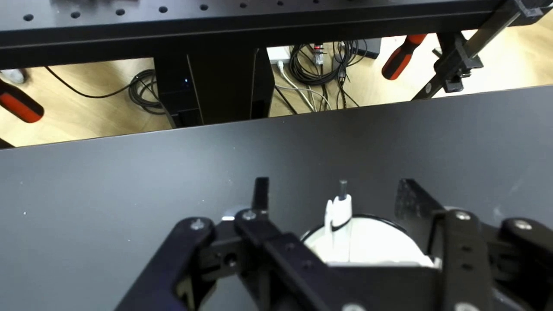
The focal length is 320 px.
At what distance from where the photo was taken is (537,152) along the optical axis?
0.313 metres

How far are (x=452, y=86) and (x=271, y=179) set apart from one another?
0.816 ft

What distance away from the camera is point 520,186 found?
298 mm

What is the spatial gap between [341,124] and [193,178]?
0.144 metres

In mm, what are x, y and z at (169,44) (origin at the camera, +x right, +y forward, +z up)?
(-88, 257, 91)

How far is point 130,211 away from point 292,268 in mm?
204

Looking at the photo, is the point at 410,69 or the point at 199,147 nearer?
the point at 199,147

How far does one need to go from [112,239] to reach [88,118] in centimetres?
102.6

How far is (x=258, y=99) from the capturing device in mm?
629

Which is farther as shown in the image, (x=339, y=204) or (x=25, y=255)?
(x=25, y=255)

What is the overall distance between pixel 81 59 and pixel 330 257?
242 millimetres

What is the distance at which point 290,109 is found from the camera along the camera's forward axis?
120.0 cm

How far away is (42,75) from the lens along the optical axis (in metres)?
1.148

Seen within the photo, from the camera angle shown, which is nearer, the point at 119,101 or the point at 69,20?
the point at 69,20

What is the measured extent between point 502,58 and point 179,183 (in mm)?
1657

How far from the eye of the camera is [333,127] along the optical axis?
297mm

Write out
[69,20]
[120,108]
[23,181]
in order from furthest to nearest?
[120,108]
[23,181]
[69,20]

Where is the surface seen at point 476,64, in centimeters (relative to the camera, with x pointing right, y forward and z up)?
(21.2, 33.9, 9.9)

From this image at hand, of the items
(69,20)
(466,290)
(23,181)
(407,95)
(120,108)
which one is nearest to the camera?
(466,290)

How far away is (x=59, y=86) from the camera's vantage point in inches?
44.65

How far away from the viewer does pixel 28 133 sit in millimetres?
1059

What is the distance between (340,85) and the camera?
4.130 ft

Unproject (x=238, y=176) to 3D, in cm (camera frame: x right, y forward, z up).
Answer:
(-3.4, 27.0, -1.6)
